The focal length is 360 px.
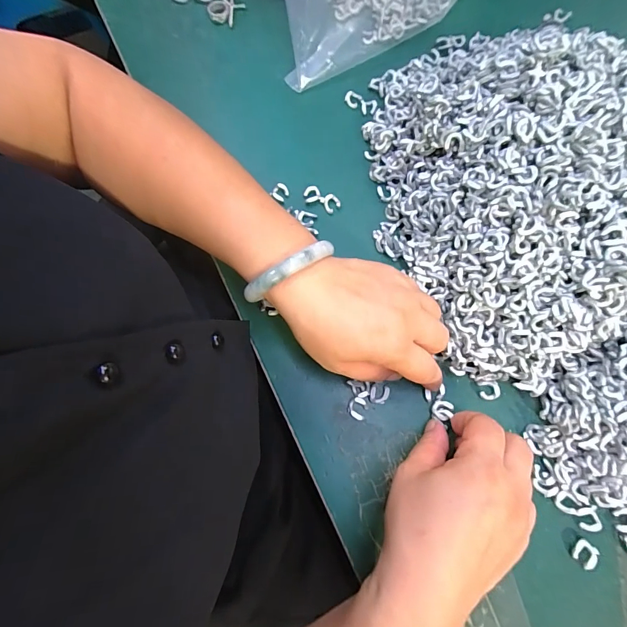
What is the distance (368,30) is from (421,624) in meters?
0.484

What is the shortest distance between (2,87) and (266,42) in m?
0.268

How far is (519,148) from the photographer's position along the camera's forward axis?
0.257 meters

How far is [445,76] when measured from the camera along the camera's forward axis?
12.95 inches

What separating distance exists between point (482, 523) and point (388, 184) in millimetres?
264

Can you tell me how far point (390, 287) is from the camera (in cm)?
22.9

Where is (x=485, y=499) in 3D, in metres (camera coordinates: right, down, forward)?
(0.090, 0.097, 0.188)

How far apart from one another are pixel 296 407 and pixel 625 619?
25.4 centimetres

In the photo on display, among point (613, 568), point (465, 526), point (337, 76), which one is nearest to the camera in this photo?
point (465, 526)

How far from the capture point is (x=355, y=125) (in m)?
0.345

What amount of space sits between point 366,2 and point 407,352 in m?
0.380

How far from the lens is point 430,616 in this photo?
176mm

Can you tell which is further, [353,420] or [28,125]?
[353,420]

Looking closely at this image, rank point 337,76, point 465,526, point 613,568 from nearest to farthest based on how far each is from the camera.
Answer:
point 465,526, point 613,568, point 337,76

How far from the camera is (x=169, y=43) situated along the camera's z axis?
0.377 metres

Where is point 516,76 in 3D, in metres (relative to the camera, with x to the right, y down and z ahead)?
(0.155, -0.181, 0.275)

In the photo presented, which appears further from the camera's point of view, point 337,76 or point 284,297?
point 337,76

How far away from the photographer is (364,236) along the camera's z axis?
1.023ft

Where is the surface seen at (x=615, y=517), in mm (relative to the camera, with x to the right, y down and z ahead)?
(208, 141, 248)

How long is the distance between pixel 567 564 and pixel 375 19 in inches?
19.62

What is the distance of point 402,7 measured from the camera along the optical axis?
373mm

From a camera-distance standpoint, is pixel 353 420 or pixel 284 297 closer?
pixel 284 297

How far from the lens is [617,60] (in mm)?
276
